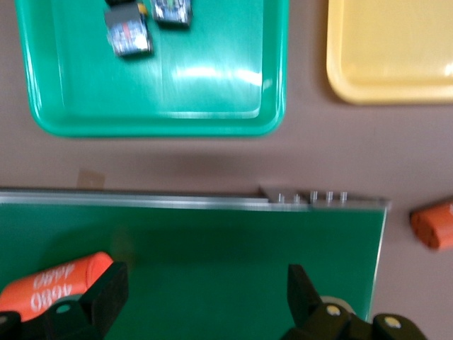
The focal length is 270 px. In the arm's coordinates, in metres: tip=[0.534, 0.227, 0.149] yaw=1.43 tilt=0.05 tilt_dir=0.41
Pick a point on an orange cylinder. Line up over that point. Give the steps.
Orange cylinder: at (29, 295)
Where the gripper would land: (212, 223)
Error right in the picture ≈ -0.140 m
Error up in the picture ≈ -0.040 m
Picture right, in the arm's axes = (cos(yaw), sin(yaw)) = (cos(1.43), sin(1.43)) = (0.140, 0.990)
Picture up, in the arm's axes = (-sin(yaw), cos(yaw)) = (-0.990, 0.140)
Move = error right × picture right + error up × picture up = -0.140 × (0.140, 0.990) + (-0.040) × (-0.990, 0.140) = (0.020, -0.144) m
New position = tip + move = (0.534, 0.227) + (0.020, -0.144) = (0.554, 0.083) m
Length of the move = √(0.020² + (-0.144)²) = 0.145 m
Lined up already (within 0.02 m)? 0.145 ≥ 0.02, so no
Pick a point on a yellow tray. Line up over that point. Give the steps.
Yellow tray: at (391, 46)
Where the gripper would land: (212, 223)
Error right in the picture ≈ 0.190 m
Error up in the picture ≈ 0.168 m
Picture right, in the arm's axes = (cos(yaw), sin(yaw)) = (cos(1.43), sin(1.43)) = (0.140, 0.990)
Picture up, in the arm's axes = (-sin(yaw), cos(yaw)) = (-0.990, 0.140)
Move = error right × picture right + error up × picture up = 0.190 × (0.140, 0.990) + 0.168 × (-0.990, 0.140) = (-0.140, 0.212) m
New position = tip + move = (0.534, 0.227) + (-0.140, 0.212) = (0.394, 0.439) m
Length of the move = √((-0.140)² + 0.212²) = 0.254 m
Lined up already (within 0.02 m)? 0.254 ≥ 0.02, so no
